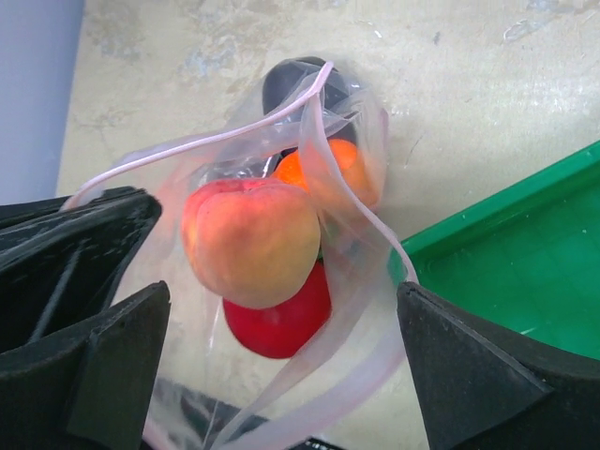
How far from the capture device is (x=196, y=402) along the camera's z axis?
1.401 feet

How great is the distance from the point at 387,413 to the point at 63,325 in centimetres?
29.4

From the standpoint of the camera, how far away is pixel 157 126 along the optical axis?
0.478m

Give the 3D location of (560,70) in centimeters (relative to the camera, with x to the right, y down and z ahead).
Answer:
(19.8, -11.7, 31.4)

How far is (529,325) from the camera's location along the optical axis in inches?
12.10

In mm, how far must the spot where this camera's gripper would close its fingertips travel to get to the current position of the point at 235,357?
293

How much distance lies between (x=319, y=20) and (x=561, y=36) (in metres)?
0.208

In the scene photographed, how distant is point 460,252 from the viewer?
331 mm

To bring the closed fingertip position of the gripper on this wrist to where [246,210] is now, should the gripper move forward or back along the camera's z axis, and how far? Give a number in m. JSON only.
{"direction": "forward", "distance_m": 0.045}

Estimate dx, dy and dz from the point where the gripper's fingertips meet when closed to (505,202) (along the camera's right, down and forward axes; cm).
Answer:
(13.9, -4.2, 11.7)

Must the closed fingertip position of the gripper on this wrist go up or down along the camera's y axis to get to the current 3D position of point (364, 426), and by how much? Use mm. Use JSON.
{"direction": "down", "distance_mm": 148}

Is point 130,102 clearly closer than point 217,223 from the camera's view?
No

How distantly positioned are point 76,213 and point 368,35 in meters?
0.333

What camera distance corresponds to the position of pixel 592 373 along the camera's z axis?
0.071 m

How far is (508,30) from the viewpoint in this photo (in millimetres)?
331

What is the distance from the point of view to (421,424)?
336 mm

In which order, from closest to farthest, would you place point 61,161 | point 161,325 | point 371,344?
point 161,325 → point 371,344 → point 61,161

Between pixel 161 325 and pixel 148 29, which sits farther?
pixel 148 29

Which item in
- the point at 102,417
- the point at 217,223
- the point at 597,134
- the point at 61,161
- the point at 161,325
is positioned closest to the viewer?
the point at 102,417

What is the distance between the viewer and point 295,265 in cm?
20.5

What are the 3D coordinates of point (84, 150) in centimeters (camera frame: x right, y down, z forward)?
(-28.5, -9.8, 52.9)

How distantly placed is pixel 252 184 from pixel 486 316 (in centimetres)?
22.0

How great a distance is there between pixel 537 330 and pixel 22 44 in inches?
25.76

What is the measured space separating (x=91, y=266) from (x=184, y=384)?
34.5 cm

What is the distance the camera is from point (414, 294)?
0.460 feet

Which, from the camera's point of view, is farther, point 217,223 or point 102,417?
point 217,223

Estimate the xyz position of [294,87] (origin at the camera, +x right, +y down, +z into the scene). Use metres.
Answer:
(-0.004, -0.105, 0.314)
